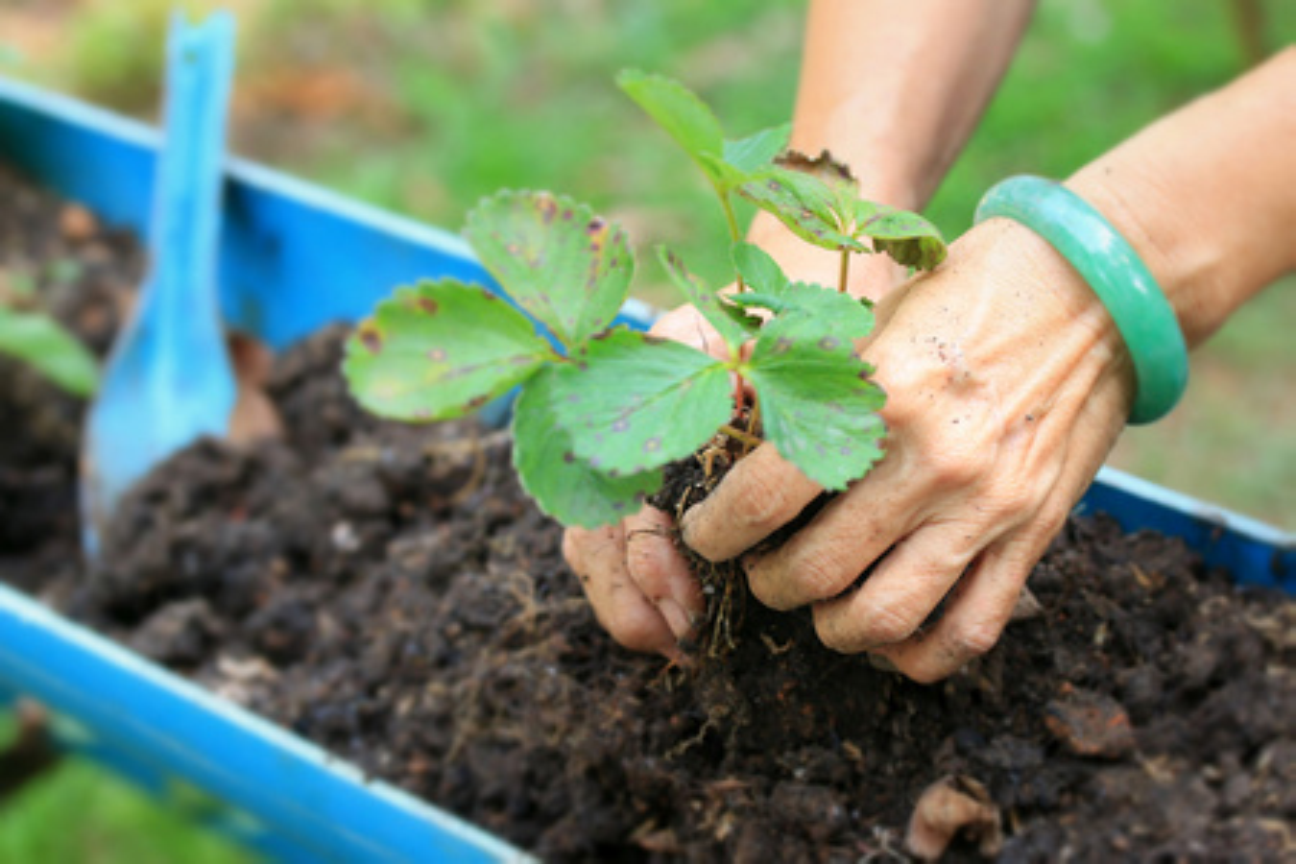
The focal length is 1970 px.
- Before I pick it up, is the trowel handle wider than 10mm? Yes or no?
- Yes.
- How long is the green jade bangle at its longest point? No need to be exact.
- 68mm.
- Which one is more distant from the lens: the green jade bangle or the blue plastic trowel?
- The blue plastic trowel.
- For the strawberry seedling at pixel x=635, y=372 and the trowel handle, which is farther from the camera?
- The trowel handle.
